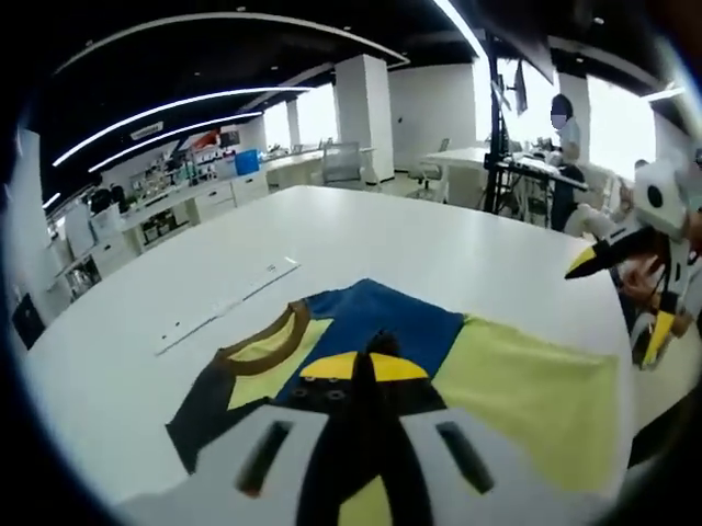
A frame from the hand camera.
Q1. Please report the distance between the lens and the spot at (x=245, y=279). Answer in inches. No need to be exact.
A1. 15 inches.

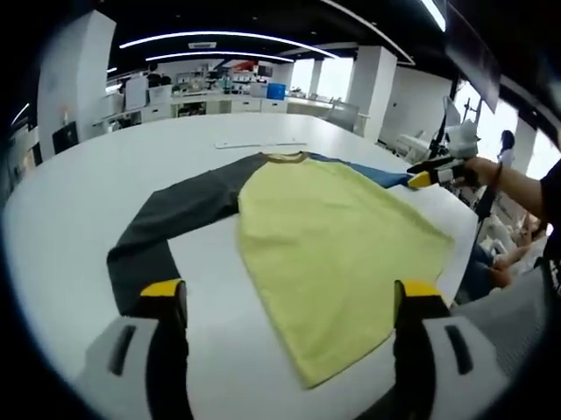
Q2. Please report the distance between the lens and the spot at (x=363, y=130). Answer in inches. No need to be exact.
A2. 144 inches.

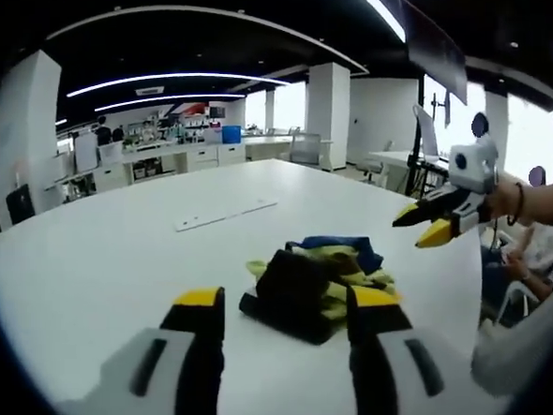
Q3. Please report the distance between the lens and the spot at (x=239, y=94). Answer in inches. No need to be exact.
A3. 248 inches.

